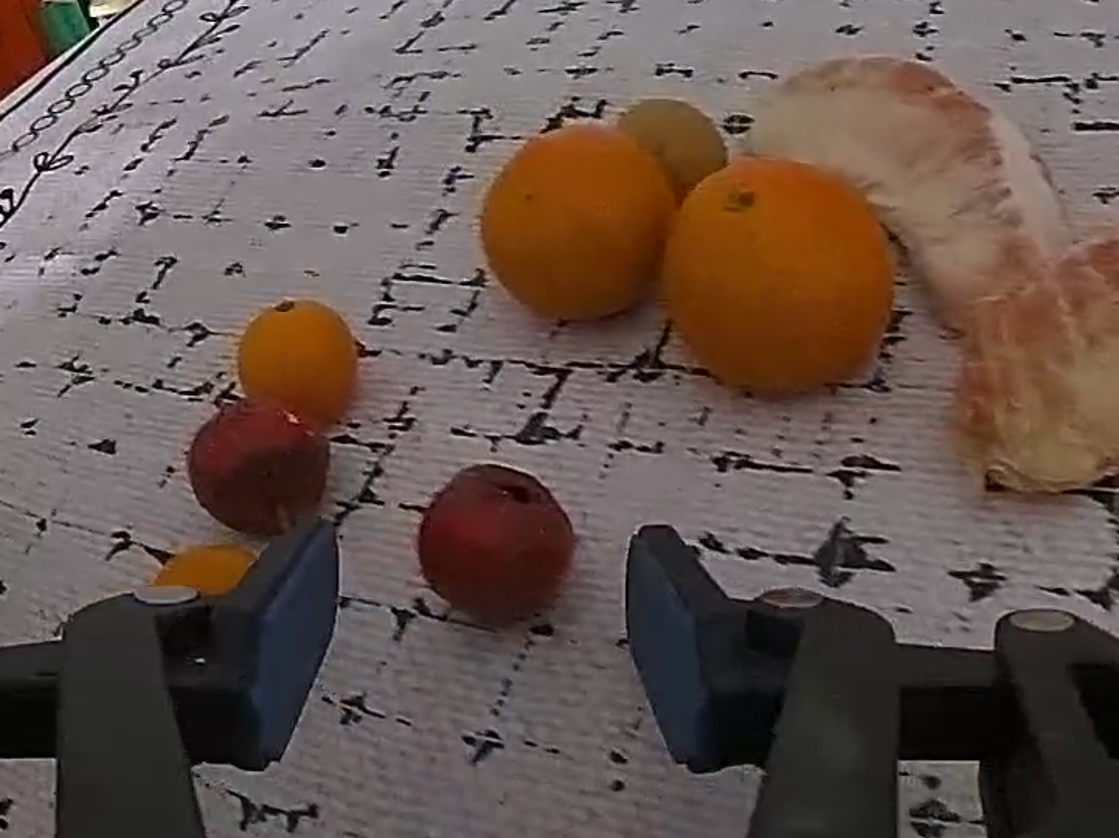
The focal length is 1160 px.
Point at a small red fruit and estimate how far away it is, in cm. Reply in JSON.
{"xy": [492, 536], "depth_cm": 17.1}
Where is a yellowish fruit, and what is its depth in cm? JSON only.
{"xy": [691, 137], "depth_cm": 24.1}
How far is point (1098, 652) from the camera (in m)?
0.078
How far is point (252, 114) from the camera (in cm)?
33.8
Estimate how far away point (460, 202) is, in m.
0.280
